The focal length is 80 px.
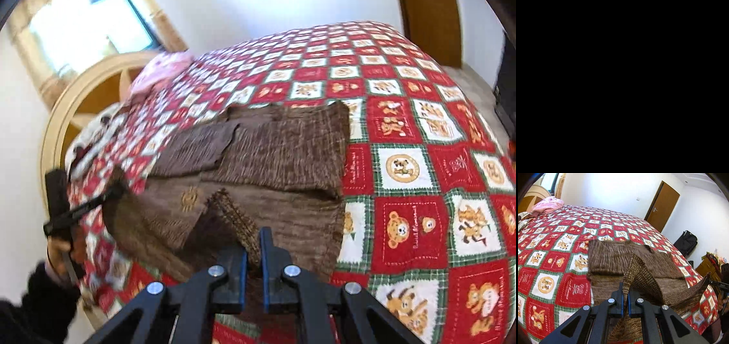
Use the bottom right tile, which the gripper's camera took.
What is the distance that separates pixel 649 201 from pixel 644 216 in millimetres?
532

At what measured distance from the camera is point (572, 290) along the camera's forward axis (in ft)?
0.516

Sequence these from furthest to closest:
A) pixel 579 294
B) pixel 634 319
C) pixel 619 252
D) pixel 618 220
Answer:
1. pixel 618 220
2. pixel 619 252
3. pixel 579 294
4. pixel 634 319

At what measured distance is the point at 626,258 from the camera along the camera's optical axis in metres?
0.295

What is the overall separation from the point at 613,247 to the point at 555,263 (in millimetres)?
222

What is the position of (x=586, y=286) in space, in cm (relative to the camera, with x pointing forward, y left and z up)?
(18.1, 9.5, -5.6)

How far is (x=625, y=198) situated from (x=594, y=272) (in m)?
2.279

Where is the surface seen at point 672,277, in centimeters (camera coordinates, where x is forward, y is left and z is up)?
(31.8, -21.8, -6.1)

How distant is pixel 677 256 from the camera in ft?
1.795

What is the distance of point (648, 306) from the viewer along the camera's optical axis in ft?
0.222

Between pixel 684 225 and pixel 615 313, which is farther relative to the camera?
pixel 684 225

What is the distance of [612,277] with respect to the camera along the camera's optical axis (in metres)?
0.222

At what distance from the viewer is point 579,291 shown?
0.165 meters

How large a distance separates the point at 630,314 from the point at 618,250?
0.877 ft

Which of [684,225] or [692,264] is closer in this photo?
[692,264]

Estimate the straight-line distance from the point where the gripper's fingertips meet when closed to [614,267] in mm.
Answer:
116

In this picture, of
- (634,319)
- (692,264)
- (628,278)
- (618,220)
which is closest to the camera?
(628,278)

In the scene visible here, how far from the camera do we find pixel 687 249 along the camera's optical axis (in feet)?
5.032

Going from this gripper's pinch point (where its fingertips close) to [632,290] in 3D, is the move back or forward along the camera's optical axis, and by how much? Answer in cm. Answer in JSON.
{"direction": "back", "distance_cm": 3.1}

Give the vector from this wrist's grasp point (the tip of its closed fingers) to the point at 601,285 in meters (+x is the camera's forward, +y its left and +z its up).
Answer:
(0.064, 0.057, -0.018)

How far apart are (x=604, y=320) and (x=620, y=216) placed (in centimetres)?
101.6

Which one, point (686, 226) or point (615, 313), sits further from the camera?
point (686, 226)

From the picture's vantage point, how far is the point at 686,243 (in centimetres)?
158.3

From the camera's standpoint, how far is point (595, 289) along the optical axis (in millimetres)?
181

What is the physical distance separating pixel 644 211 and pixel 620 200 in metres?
0.790

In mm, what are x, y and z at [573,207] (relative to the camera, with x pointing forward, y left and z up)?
(779, 735, 811)

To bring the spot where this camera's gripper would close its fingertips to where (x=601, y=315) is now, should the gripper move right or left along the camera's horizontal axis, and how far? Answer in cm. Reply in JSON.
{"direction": "left", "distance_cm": 1.8}
